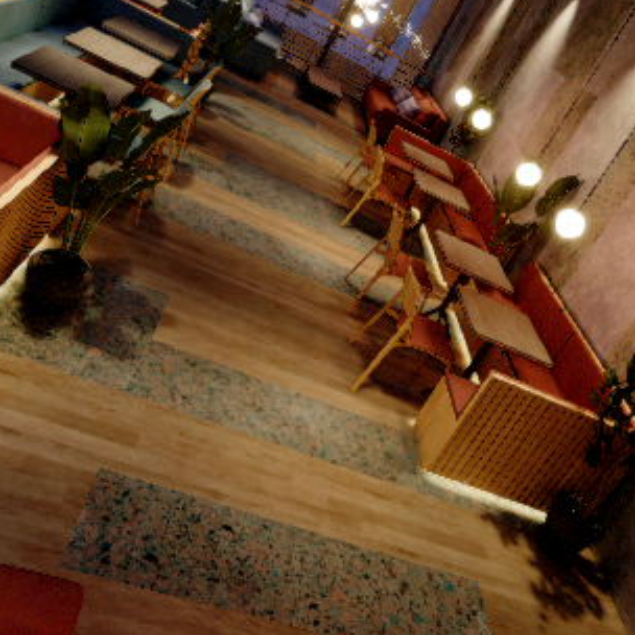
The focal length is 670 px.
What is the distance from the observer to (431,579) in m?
3.59

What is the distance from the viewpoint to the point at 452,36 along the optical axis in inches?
481

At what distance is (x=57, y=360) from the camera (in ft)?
12.0

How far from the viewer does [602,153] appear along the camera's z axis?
5757 millimetres

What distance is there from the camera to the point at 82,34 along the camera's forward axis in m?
5.42

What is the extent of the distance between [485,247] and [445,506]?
3.69 m

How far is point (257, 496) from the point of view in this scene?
11.5 ft

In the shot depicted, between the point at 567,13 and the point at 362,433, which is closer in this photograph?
the point at 362,433

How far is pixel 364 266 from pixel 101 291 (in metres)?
2.72

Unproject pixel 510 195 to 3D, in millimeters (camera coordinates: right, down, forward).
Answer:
(1824, -1156, 5970)

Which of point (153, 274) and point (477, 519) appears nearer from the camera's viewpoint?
point (477, 519)

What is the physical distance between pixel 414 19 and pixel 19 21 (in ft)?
85.4

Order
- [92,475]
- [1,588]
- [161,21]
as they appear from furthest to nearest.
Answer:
[161,21], [92,475], [1,588]

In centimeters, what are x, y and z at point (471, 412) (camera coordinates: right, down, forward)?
(92, 53, 397)

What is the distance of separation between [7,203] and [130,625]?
174 cm

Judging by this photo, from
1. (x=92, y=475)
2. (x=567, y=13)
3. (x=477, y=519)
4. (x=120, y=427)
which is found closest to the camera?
(x=92, y=475)

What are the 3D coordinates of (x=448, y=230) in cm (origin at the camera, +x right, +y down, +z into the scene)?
(148, -99, 725)

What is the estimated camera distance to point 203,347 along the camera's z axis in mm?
4248

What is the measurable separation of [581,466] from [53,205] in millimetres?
3562

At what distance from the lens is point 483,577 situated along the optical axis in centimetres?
376

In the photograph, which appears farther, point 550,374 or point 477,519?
point 550,374

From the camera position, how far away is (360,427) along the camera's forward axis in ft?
14.2

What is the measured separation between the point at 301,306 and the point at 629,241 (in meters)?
2.62
